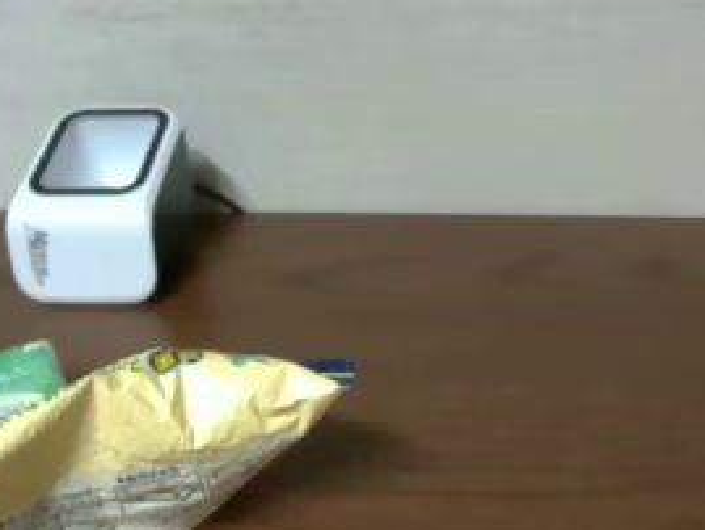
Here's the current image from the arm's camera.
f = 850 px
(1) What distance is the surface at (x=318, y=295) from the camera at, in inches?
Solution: Around 20.3 inches.
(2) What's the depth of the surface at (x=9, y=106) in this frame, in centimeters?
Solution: Around 63.6 centimeters.
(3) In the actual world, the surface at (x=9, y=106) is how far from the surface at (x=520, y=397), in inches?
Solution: Around 17.1 inches.
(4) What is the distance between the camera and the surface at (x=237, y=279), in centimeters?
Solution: Around 54.2 centimeters.
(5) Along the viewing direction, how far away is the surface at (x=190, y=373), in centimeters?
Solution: Around 29.9 centimeters.
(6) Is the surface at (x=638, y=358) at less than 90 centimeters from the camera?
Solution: Yes.
